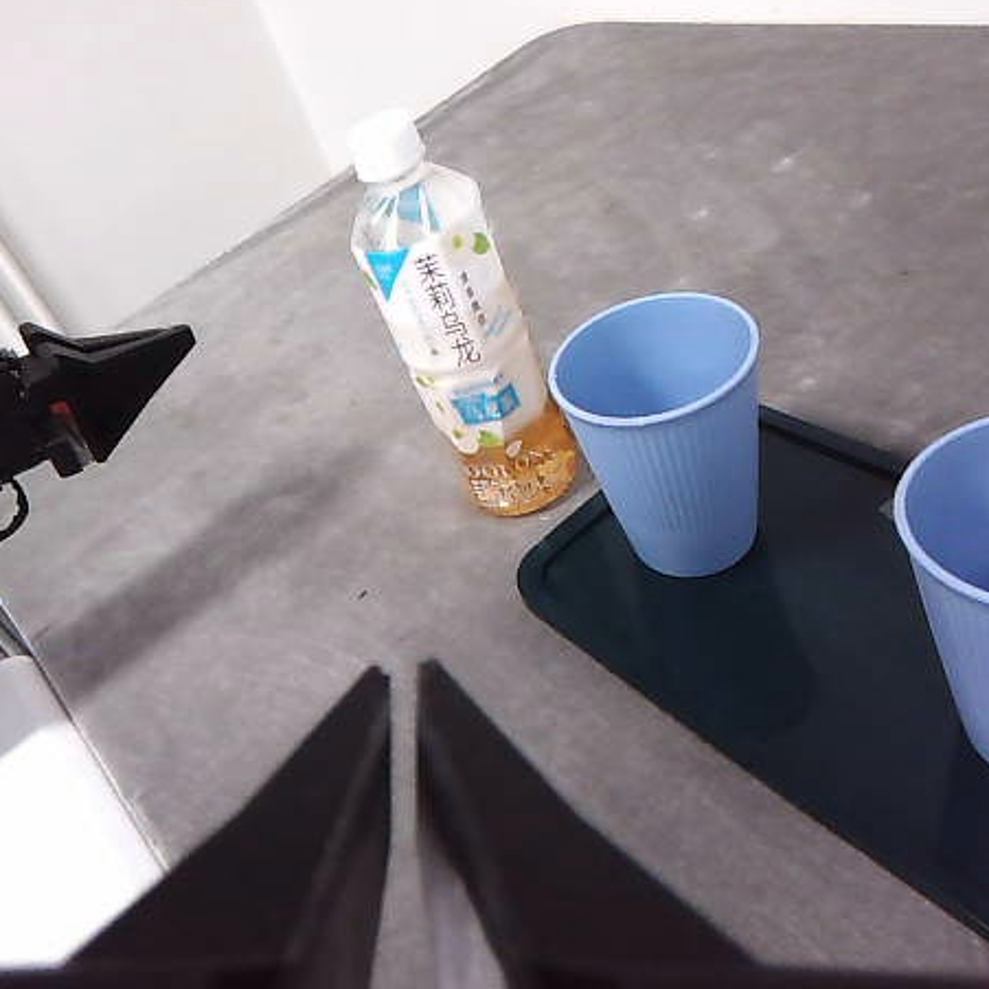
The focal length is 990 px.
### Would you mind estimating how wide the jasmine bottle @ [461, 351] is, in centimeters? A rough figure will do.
Approximately 6cm

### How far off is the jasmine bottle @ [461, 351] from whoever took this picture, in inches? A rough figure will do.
Approximately 17in

